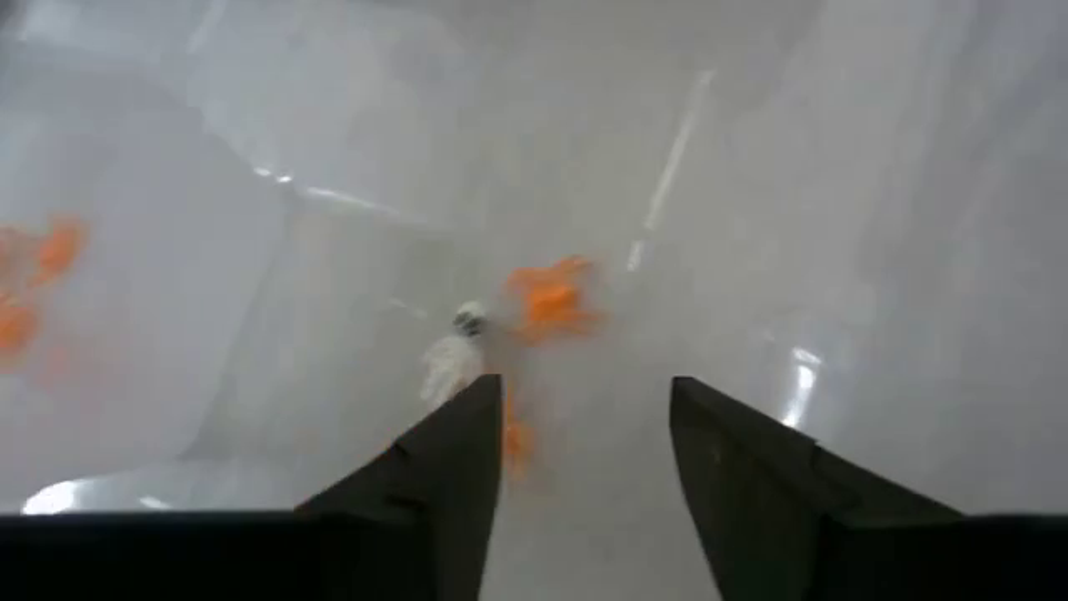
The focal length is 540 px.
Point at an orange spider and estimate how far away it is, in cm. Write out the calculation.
Location: (554, 314)
Edges: (547, 269), (558, 331)
Apparent size = √((558 - 547)² + (331 - 269)²) = 63 px
Real size ≈ 2.1 cm
Distance = focal length × real size / apparent size = 540 × 2.1 / 63 = 18.0 cm
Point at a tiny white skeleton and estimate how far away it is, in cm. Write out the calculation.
Location: (454, 361)
Edges: (425, 401), (485, 321)
Apparent size = √((485 - 425)² + (401 - 321)²) = 100 px
Real size ≈ 3.1 cm
Distance = focal length × real size / apparent size = 540 × 3.1 / 100 = 16.7 cm
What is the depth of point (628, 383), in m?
0.16
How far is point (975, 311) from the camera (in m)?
0.14
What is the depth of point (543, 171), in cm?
18.4
